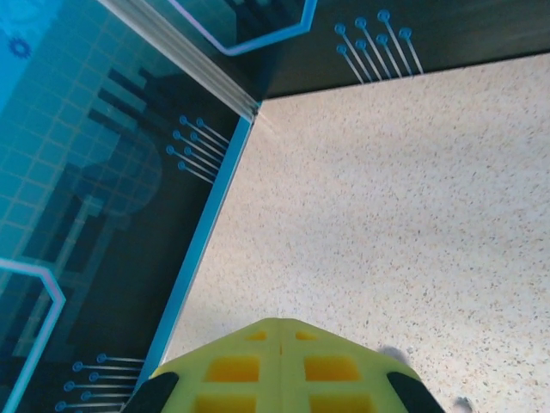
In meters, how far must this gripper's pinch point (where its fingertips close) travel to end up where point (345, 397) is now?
0.036

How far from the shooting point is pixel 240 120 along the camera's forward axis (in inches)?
33.76

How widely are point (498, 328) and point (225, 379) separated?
399mm

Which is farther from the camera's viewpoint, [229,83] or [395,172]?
[229,83]

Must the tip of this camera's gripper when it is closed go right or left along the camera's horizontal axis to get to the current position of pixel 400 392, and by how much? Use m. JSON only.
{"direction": "right", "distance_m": 0.020}

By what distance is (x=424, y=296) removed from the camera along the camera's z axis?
1.391 feet

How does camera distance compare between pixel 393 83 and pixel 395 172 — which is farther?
pixel 393 83

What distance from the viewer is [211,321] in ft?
2.098

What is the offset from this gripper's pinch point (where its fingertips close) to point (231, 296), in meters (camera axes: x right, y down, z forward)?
(-0.085, 0.127, 0.539)

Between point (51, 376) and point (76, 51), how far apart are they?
586 millimetres

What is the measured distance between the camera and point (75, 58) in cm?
58.4

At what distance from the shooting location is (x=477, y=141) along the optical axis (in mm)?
456

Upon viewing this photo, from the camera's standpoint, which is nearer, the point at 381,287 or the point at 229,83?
the point at 381,287

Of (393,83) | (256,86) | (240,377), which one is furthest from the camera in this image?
(256,86)

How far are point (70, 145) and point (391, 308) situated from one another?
23.36 inches

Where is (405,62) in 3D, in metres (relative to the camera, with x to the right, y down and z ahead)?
(0.211, -0.241, 0.546)

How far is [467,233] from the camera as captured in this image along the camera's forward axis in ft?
1.379

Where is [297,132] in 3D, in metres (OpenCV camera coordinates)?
(0.044, -0.159, 0.690)

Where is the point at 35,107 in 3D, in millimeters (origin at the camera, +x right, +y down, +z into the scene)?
(-399, -169, 551)

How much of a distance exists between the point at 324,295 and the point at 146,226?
1.350 ft

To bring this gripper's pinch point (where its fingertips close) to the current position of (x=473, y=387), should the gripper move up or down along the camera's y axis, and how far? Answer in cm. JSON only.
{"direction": "down", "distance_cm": 15.7}

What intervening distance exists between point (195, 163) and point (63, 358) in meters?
0.467

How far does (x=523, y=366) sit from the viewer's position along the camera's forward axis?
34.1 centimetres

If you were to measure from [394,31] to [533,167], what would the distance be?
0.888ft

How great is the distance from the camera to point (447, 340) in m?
0.391

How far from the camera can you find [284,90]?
2.461 feet

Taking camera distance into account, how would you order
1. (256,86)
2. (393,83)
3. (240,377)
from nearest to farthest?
1. (240,377)
2. (393,83)
3. (256,86)
